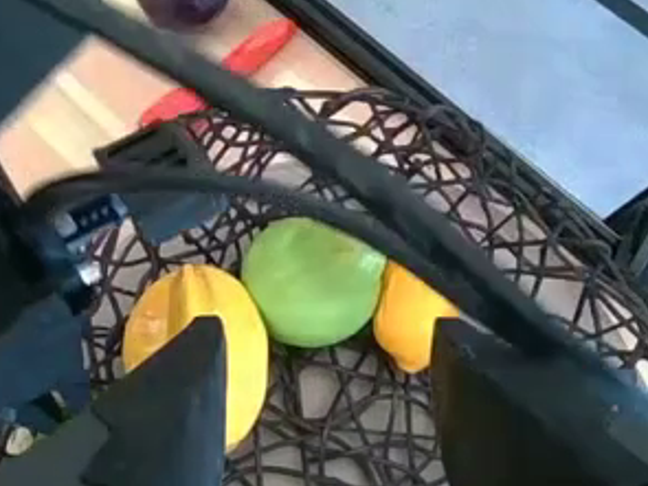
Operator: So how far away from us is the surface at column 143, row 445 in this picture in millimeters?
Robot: 65 mm
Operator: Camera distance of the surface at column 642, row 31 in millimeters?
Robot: 1707 mm
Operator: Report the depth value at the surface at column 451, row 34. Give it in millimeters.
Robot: 1583 mm
